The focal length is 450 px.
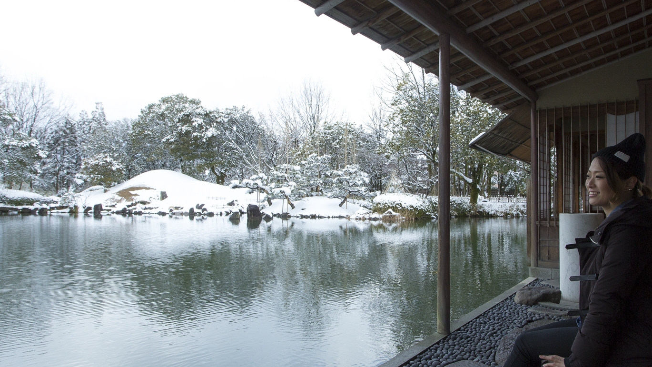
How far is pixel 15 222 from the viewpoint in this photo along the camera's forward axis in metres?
14.7

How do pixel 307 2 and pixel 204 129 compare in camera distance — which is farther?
pixel 204 129

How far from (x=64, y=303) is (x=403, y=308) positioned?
3.40 metres

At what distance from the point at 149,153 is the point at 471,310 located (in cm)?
2672

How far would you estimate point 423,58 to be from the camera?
3.74m

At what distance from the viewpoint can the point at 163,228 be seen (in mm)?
13022

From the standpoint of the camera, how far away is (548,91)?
17.1 feet

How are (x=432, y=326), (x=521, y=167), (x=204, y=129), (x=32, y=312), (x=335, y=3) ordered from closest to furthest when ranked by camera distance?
1. (x=335, y=3)
2. (x=432, y=326)
3. (x=32, y=312)
4. (x=521, y=167)
5. (x=204, y=129)

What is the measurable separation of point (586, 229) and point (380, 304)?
2024 millimetres

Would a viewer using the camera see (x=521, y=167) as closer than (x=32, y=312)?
No

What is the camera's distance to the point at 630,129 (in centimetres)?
507

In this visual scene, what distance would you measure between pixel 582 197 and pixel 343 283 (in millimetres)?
4282

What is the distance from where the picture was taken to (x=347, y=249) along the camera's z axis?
848cm

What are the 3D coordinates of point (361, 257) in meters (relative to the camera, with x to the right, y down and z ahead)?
(0.61, 1.24, 7.47)

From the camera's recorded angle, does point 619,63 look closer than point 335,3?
No

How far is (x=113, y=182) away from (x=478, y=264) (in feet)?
74.8

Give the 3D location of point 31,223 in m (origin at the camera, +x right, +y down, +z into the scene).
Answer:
(-8.76, 1.22, 14.45)

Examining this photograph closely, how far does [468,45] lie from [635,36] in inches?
88.7

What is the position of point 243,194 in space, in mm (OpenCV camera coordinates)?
(-3566, 529, 20467)

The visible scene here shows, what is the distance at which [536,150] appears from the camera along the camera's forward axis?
5.25 meters

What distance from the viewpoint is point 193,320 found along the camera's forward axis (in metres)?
4.13

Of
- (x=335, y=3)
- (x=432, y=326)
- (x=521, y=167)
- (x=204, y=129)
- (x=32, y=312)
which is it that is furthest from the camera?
(x=204, y=129)

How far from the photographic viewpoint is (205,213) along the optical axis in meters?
18.6
